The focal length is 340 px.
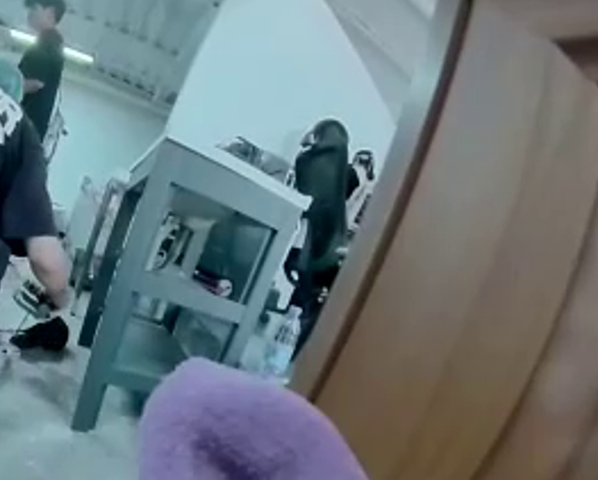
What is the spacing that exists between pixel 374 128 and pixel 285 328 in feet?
13.234

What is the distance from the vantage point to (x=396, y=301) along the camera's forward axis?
102 millimetres

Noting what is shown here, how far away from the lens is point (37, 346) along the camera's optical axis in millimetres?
981

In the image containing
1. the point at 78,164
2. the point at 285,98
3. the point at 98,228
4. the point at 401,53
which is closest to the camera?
the point at 98,228

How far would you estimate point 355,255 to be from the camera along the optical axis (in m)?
0.120

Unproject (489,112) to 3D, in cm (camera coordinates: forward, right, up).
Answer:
(10.5, 5.8, 4.0)

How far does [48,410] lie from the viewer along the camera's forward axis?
0.668m

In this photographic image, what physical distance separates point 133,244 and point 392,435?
29.84 inches

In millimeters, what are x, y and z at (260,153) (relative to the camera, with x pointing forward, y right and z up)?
(2414, -248, 592)

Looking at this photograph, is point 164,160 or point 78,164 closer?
point 164,160

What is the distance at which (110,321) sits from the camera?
2.314ft

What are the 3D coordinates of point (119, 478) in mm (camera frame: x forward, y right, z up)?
(565, -388, -523)

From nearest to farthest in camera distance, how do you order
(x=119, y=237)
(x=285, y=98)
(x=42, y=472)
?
(x=42, y=472)
(x=119, y=237)
(x=285, y=98)

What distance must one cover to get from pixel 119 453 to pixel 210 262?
5.613ft

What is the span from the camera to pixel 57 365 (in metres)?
0.938

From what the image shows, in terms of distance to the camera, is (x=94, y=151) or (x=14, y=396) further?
(x=94, y=151)

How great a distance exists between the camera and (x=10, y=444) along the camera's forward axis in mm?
475

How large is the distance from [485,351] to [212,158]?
797 mm

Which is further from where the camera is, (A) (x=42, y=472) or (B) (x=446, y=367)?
(A) (x=42, y=472)

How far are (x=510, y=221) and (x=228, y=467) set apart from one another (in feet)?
0.302

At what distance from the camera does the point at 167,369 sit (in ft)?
2.935

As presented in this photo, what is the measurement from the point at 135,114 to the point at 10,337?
4993mm

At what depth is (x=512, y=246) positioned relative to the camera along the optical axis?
0.085 meters
